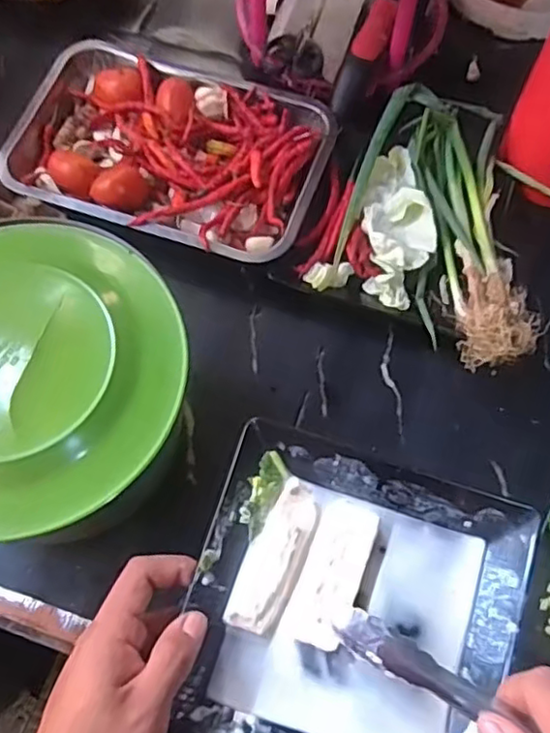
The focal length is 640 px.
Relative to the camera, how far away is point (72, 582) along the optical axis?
20.04 inches

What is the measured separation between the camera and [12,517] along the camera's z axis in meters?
0.387

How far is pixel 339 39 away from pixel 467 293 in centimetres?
32.5

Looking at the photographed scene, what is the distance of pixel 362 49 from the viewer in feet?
2.159

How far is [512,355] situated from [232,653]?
34.0 centimetres

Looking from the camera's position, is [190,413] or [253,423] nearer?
[253,423]

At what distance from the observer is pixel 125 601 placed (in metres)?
0.355

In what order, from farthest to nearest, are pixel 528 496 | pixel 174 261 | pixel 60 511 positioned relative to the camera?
pixel 174 261 > pixel 528 496 > pixel 60 511

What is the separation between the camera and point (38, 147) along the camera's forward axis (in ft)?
2.183

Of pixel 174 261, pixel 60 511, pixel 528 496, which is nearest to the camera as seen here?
pixel 60 511

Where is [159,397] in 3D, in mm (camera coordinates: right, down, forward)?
(-76, 21, 417)

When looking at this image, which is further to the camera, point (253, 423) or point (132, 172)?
point (132, 172)

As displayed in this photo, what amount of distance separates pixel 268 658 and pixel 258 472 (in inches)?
4.48

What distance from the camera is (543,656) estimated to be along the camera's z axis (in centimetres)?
47.7

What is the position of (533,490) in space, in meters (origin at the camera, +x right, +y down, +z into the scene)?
(0.216, 0.104, 0.528)

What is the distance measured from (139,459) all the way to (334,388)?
0.756 ft

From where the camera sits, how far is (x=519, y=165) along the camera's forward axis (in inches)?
25.15

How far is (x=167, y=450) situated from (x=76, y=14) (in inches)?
20.89

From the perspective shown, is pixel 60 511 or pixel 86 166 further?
pixel 86 166

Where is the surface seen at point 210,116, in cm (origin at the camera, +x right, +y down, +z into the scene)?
(-6.4, -24.8, 65.4)

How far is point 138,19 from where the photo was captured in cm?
76.5

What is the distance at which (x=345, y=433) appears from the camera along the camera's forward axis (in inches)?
22.32

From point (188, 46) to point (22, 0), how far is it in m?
0.193
